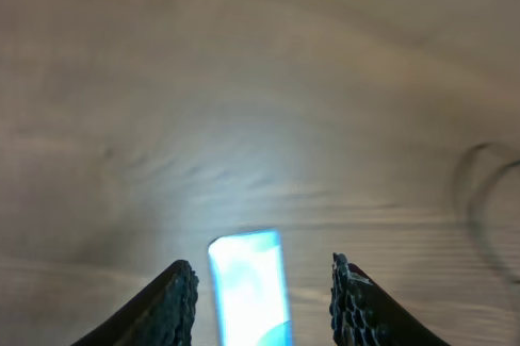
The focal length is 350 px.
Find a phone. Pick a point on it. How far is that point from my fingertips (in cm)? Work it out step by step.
Where the fingertips would meet: at (263, 277), depth ≈ 9.5 cm
Phone: at (246, 254), depth ≈ 38.1 cm
Ahead = object depth - fingertip depth = 38.1 - 9.5 = 28.6 cm
Right of the fingertips ≈ -2.2 cm
Down from the fingertips ≈ 7.6 cm
Straight-line distance = √(ahead² + right² + down²) = √(28.6² + (-2.2)² + 7.6²) = 29.7 cm
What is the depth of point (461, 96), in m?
0.536
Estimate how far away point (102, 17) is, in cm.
38.2
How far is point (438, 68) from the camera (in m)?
0.530
